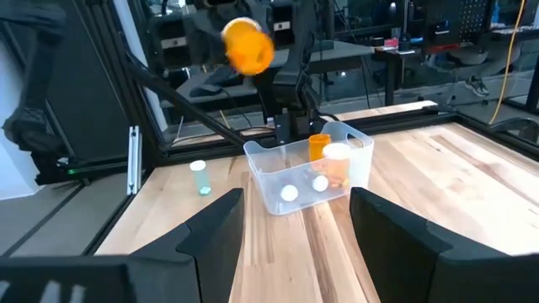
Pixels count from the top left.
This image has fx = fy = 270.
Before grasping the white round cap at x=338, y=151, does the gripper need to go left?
no
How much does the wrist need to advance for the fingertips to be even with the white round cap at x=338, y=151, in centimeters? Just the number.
31.5
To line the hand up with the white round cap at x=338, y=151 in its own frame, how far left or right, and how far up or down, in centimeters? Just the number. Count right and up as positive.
(8.9, -9.8)
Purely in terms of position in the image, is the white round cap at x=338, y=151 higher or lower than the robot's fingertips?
higher
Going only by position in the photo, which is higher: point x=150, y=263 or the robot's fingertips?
the robot's fingertips
